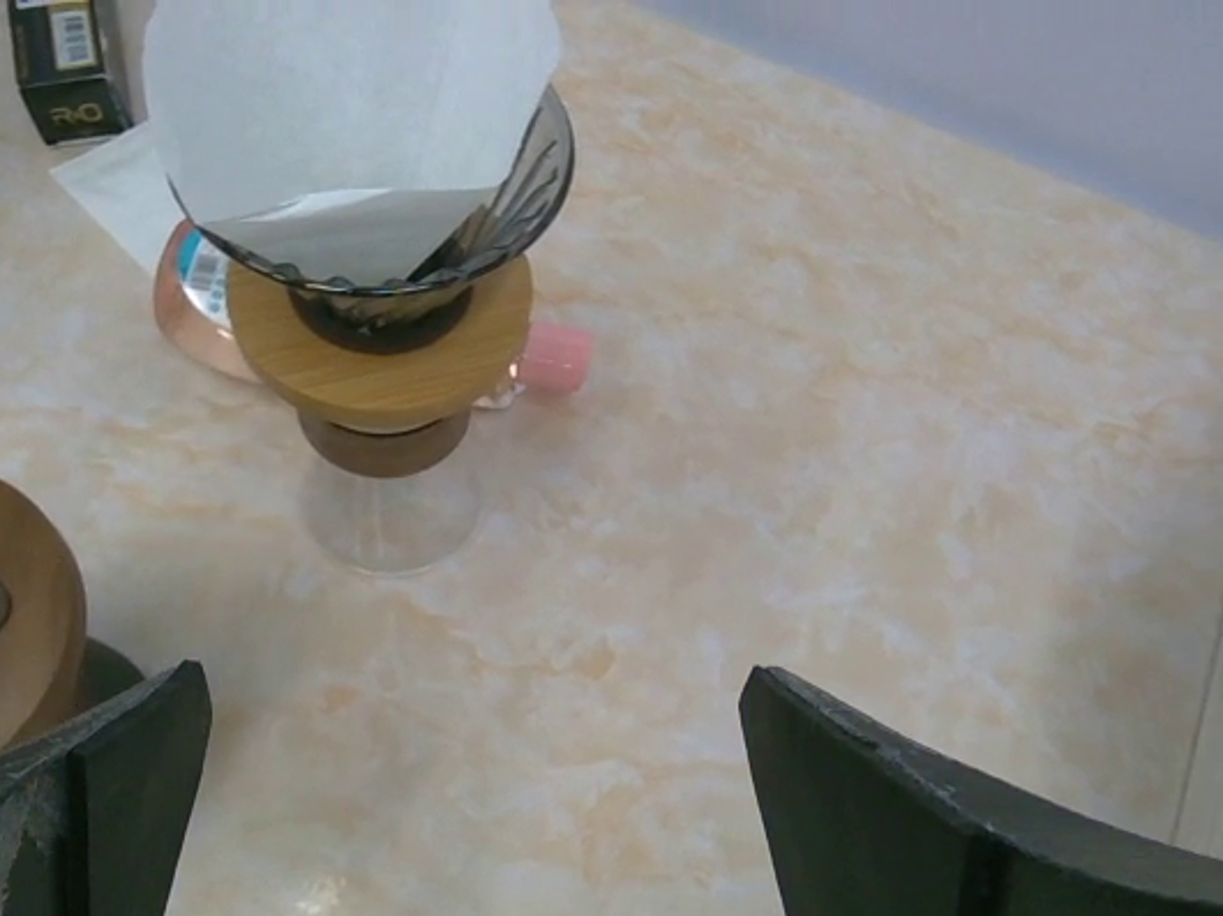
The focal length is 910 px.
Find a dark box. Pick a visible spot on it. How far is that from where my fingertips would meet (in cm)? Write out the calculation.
Where the fingertips would meet: pixel (475, 684), depth ≈ 14.9 cm
Dark box: pixel (65, 40), depth ≈ 47.8 cm
Forward = object depth - fingertip depth = 47.8 - 14.9 = 32.9 cm
Right of the fingertips ≈ -22.8 cm
Down from the fingertips ≈ -29.9 cm
Total distance = √(forward² + right² + down²) = √(32.9² + (-22.8)² + (-29.9)²) = 50.0 cm
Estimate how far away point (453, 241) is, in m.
0.239
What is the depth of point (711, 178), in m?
0.530
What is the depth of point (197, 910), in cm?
34.4
